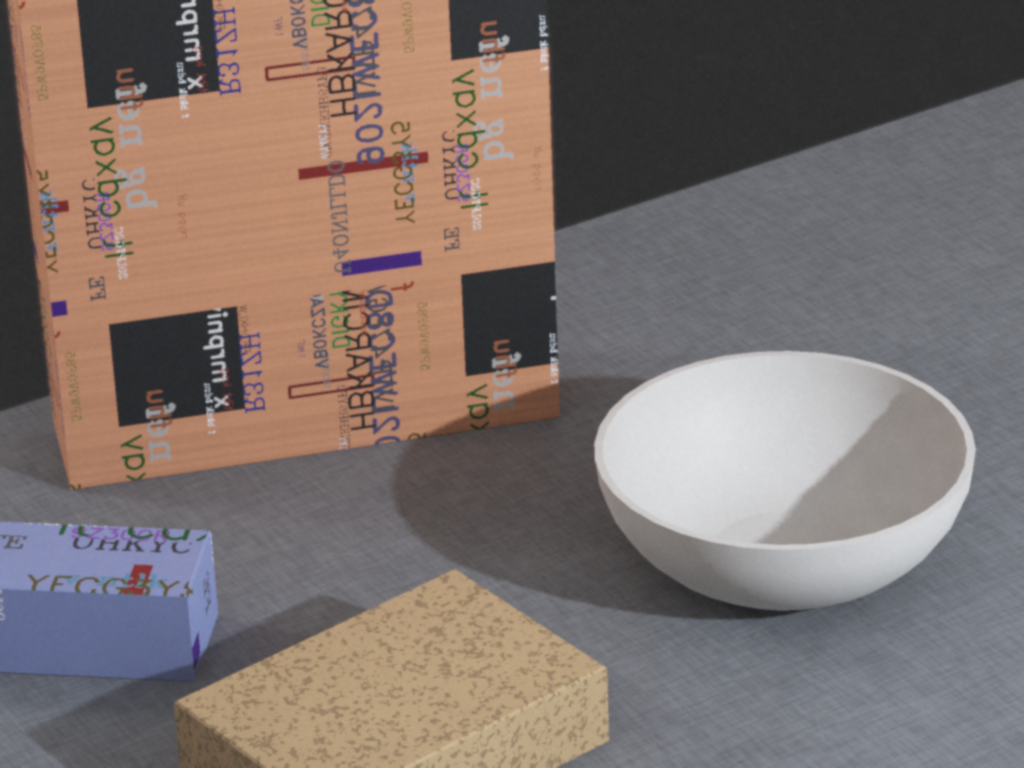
Question: Depth reading at the bowl at column 784, row 475? In feet, please.
Answer: The z-distance from the camera to the bowl at column 784, row 475 is 4.8 feet.

Question: Depth reading at the point at column 222, row 234? In feet, please.
Answer: The z-distance from the camera to the point at column 222, row 234 is 4.8 feet.

Question: Depth reading at the point at column 178, row 552? In feet, please.
Answer: The z-distance from the camera to the point at column 178, row 552 is 4.5 feet.

Question: Depth reading at the point at column 74, row 51? In feet, please.
Answer: The z-distance from the camera to the point at column 74, row 51 is 4.6 feet.

Question: Depth reading at the point at column 367, row 654? In feet, please.
Answer: The z-distance from the camera to the point at column 367, row 654 is 4.4 feet.

Question: Depth reading at the point at column 214, row 713? In feet, please.
Answer: The z-distance from the camera to the point at column 214, row 713 is 4.3 feet.

Question: What's the range from the camera to the point at column 312, row 345? In feet, please.
Answer: The photo places the point at column 312, row 345 at a depth of 4.9 feet.

